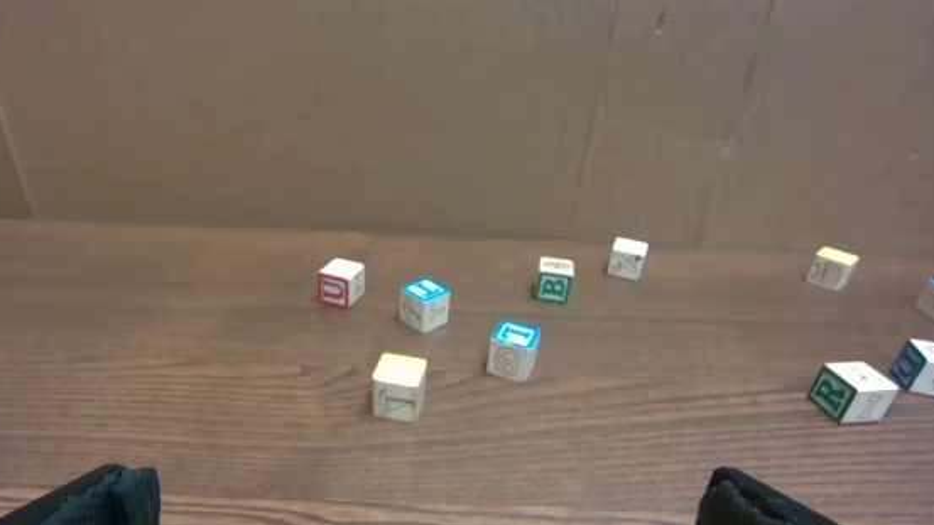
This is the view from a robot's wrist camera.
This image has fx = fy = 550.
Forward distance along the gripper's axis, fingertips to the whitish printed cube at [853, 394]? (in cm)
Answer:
about 22.5 cm
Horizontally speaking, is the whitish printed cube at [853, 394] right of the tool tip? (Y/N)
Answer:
Y
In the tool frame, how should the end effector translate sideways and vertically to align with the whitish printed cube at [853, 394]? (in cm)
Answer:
right by 29.4 cm, down by 13.9 cm
